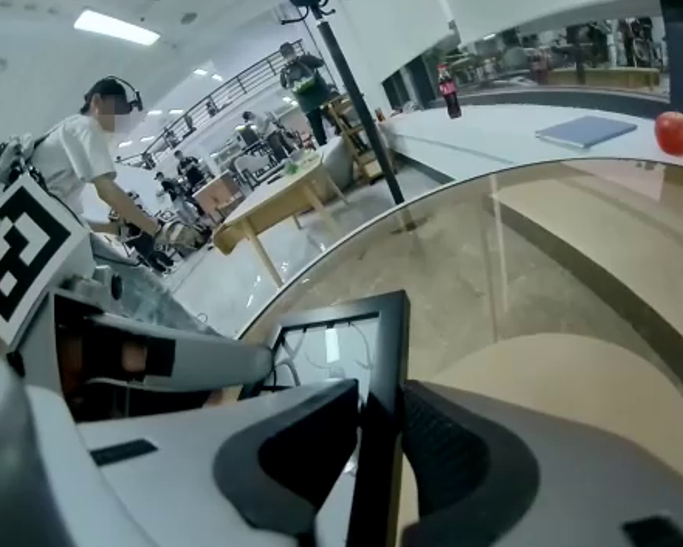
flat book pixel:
(x=589, y=130)
